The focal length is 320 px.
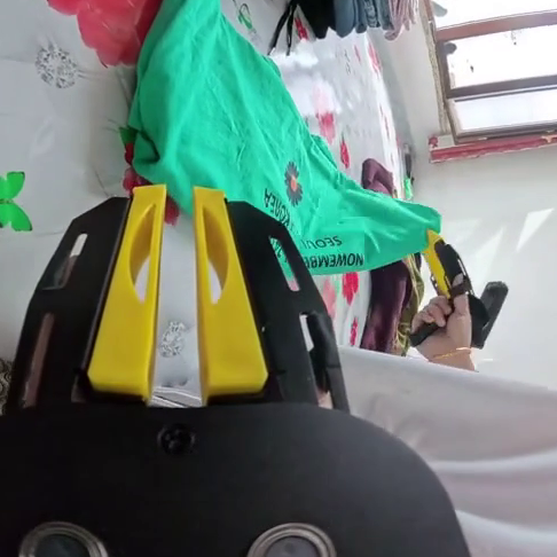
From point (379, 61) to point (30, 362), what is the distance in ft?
6.945

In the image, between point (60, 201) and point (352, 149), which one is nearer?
point (60, 201)

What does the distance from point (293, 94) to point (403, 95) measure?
6.385 feet

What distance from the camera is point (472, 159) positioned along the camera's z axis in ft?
7.301

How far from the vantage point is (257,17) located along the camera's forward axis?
1.171 ft

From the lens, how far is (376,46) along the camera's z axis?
61.30 inches

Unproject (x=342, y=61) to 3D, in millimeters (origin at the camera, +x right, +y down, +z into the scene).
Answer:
(219, -594, 790)

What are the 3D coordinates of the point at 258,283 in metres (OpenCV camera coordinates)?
(-0.005, 0.001, 0.088)

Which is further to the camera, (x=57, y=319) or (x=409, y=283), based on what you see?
(x=409, y=283)

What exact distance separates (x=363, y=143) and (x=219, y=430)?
1.027 m

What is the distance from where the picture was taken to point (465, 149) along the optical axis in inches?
83.68

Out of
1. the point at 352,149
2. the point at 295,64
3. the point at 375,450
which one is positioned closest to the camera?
the point at 375,450

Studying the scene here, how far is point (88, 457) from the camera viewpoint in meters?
0.046

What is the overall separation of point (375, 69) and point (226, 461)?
1776 mm

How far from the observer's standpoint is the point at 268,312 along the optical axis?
83 millimetres

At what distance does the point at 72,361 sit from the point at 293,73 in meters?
0.543

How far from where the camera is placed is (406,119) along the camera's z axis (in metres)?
2.146

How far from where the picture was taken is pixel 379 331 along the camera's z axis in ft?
3.142

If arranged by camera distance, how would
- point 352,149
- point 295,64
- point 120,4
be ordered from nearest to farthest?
1. point 120,4
2. point 295,64
3. point 352,149

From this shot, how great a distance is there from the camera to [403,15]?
1.761 ft

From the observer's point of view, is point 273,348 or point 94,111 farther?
point 94,111

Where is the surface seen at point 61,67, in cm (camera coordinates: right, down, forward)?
(-13.2, -12.9, 13.8)

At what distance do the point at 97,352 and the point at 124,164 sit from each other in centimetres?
17.6
